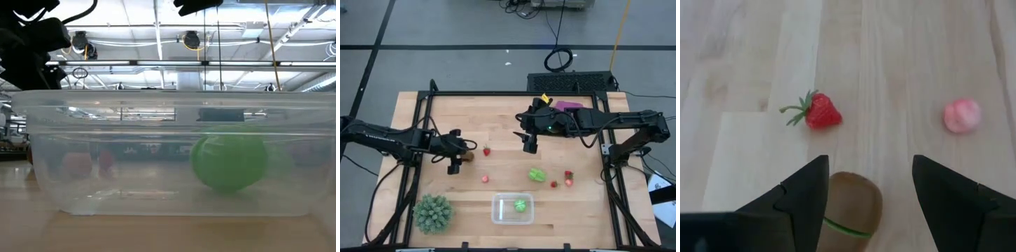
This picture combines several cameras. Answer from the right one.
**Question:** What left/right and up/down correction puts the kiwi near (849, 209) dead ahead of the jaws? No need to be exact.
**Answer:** About 12 millimetres left and 50 millimetres down.

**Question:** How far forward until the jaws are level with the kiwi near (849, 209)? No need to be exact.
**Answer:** Roughly 30 millimetres.

